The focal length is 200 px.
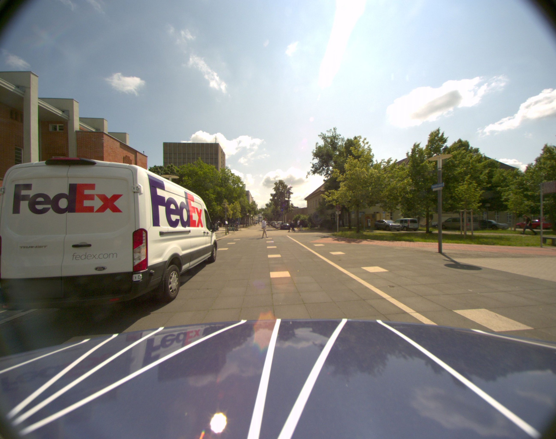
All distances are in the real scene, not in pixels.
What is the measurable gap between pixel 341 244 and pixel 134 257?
11.3m

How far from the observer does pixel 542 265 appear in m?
6.30

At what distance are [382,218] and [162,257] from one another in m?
35.9

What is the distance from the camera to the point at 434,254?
8176mm

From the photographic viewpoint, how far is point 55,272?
8.71 ft

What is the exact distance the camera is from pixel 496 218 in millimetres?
44895

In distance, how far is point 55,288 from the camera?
2631mm

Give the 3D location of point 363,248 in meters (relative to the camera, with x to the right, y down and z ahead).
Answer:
(4.55, 1.43, 10.52)

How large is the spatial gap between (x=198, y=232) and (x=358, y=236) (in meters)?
14.6

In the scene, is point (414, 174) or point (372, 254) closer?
point (372, 254)

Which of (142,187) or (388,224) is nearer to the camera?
(142,187)

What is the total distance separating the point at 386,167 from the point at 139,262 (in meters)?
18.5

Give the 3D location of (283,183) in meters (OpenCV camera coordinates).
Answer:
(0.87, -7.09, 36.35)

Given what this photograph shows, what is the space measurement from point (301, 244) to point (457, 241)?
32.0 ft

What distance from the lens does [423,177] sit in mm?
17836

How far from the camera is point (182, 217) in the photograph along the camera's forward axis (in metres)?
4.58

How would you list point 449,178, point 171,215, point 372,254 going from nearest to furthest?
point 171,215, point 372,254, point 449,178

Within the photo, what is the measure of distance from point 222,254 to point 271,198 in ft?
95.7

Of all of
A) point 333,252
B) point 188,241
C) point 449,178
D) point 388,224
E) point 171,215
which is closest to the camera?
point 171,215

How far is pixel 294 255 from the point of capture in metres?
9.11

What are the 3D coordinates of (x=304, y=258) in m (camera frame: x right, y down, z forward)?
(1.08, 1.57, 8.39)

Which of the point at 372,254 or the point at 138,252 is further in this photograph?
the point at 372,254

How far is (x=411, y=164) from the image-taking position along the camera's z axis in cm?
1947
